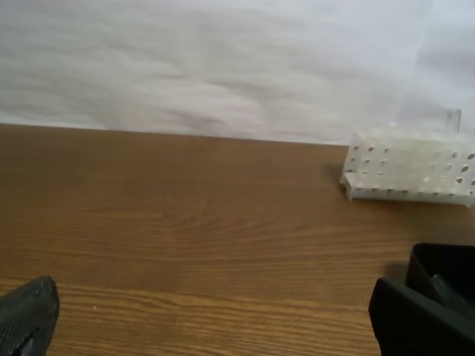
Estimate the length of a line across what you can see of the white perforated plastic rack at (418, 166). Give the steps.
True span ~ 9.7 cm
Opposite edges: (417, 199), (421, 132)
Span in the image = sqrt((421 - 417)**2 + (199 - 132)**2) = 67 px
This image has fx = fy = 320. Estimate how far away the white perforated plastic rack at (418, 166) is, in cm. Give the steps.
Distance from the camera = focal length * true span / span in the image = 320 * 9.7 / 67 = 46.3 cm
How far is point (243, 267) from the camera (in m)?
0.34
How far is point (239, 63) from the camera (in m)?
0.57
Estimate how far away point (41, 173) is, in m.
0.49
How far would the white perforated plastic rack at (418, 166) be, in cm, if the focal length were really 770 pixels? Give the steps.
Distance from the camera = focal length * true span / span in the image = 770 * 9.7 / 67 = 111.5 cm
